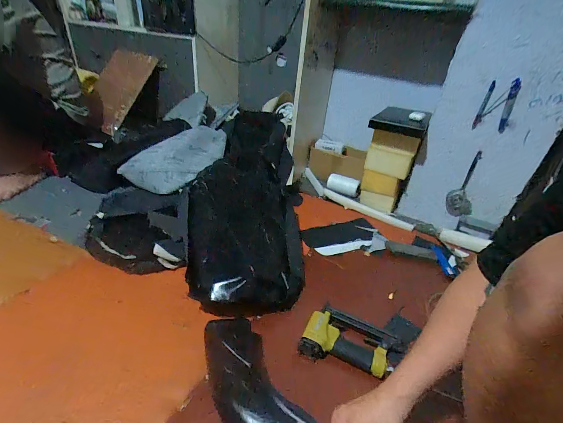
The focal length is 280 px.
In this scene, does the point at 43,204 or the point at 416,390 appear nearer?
the point at 416,390

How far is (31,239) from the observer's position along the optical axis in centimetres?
75.4

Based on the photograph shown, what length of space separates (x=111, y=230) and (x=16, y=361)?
320 mm

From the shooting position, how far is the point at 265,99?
4.507 feet

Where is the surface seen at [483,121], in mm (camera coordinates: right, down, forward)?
(647, -287, 891)

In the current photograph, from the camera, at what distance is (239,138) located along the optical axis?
117.6cm

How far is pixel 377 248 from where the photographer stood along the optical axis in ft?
2.836

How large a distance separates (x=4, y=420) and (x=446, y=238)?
114.4 cm

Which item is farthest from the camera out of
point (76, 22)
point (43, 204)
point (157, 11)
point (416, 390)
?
point (76, 22)

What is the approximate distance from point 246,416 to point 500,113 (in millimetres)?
1055

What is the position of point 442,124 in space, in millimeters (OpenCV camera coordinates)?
(543, -293, 942)

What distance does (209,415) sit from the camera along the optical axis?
1.519 ft

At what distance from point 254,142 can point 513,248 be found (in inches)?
40.28

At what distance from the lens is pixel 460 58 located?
86.9 cm

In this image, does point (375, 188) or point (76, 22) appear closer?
point (375, 188)

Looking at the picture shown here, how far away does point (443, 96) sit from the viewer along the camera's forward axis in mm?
933

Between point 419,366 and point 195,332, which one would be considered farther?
point 195,332

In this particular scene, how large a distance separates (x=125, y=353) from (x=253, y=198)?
0.569m

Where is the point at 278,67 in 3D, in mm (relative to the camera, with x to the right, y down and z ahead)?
(-14, -604, 1173)

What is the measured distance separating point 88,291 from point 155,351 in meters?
0.241

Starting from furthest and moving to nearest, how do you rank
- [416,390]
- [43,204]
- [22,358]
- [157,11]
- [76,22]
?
[76,22], [157,11], [43,204], [22,358], [416,390]

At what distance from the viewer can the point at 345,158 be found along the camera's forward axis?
47.02 inches

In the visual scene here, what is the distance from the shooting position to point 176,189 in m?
0.944
